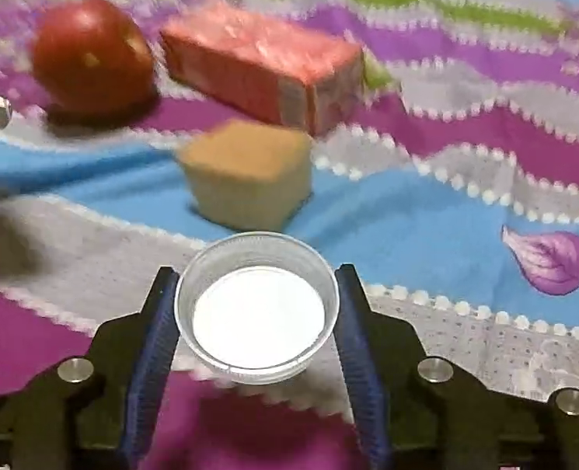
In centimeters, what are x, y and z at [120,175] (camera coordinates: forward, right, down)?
(21.3, -7.9, -2.7)

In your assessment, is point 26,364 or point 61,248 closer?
point 26,364

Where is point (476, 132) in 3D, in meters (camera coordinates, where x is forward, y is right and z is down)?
(0.231, 0.098, -0.050)

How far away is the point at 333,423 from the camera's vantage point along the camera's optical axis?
0.453ft

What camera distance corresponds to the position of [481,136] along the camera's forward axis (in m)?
0.229

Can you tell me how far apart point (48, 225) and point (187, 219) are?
0.208 feet

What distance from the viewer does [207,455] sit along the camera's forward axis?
0.131m

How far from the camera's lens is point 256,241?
0.127 m

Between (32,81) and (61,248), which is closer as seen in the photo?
(61,248)

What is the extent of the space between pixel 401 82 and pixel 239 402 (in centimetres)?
20.4

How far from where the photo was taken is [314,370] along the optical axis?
0.150 metres

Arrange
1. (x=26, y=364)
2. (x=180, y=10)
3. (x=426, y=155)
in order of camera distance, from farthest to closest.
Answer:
1. (x=180, y=10)
2. (x=426, y=155)
3. (x=26, y=364)

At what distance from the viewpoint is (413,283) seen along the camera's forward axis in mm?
173

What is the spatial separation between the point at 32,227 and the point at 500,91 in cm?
26.6

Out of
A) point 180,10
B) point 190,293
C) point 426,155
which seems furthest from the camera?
point 180,10

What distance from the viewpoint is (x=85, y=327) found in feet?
0.522

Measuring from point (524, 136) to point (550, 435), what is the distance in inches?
7.99

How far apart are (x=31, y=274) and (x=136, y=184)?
6.4 cm

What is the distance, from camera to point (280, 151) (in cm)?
18.4

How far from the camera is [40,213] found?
7.74 inches

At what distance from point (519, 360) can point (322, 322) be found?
8.4 centimetres

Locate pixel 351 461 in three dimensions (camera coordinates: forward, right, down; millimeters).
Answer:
(130, 19, 68)

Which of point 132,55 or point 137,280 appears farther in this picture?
point 132,55
